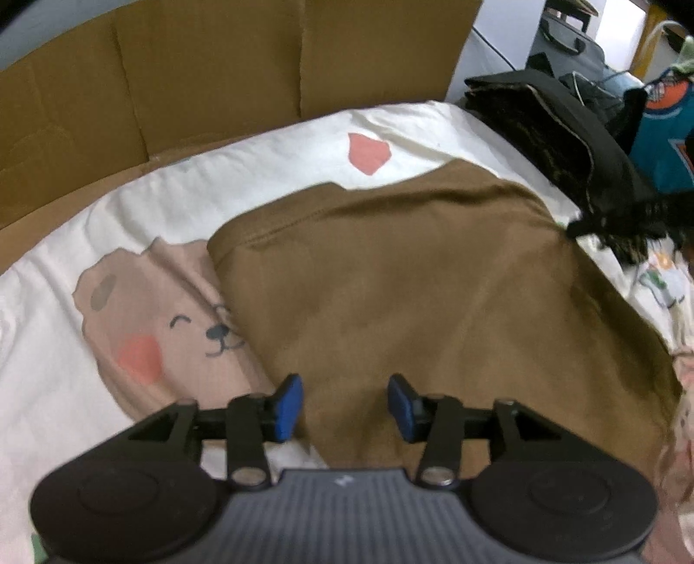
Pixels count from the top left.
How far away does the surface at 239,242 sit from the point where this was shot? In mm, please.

207 millimetres.

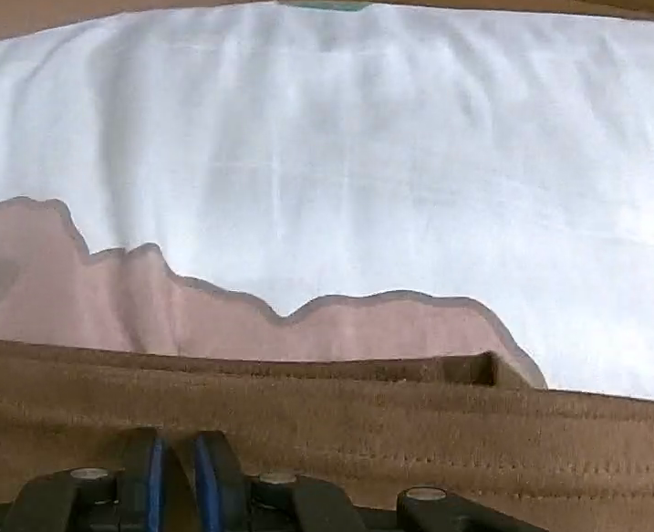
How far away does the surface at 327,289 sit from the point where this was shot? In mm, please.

189 millimetres.

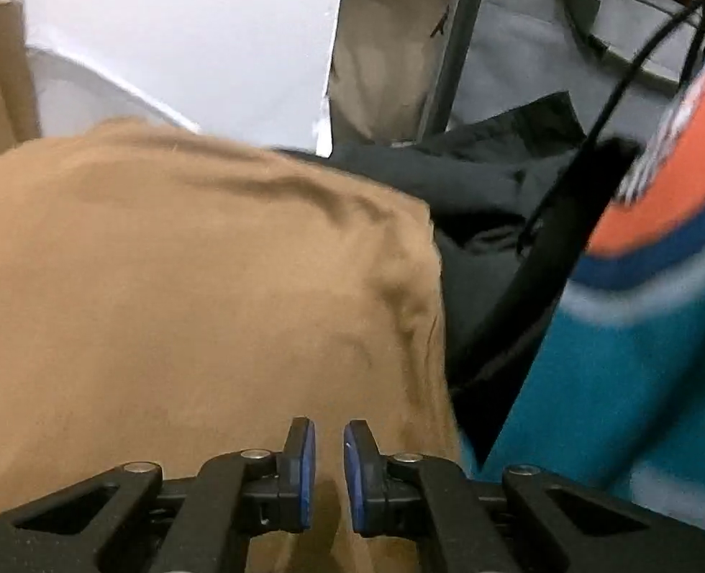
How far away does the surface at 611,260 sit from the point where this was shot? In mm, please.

132 millimetres.

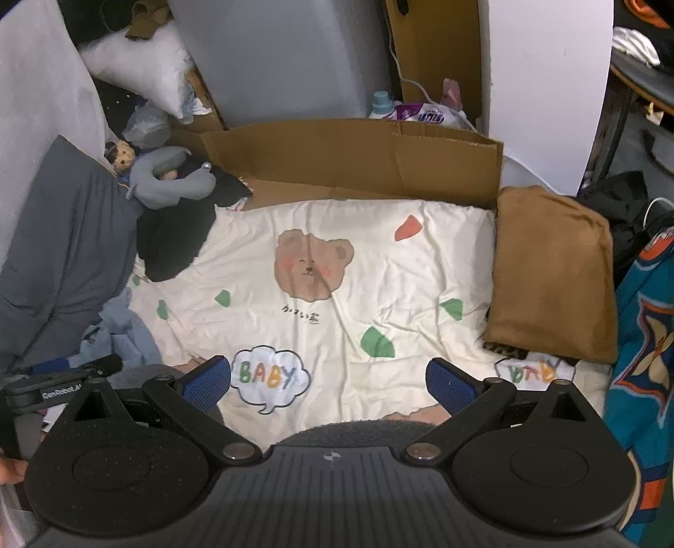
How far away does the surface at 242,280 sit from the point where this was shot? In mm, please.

723 millimetres.

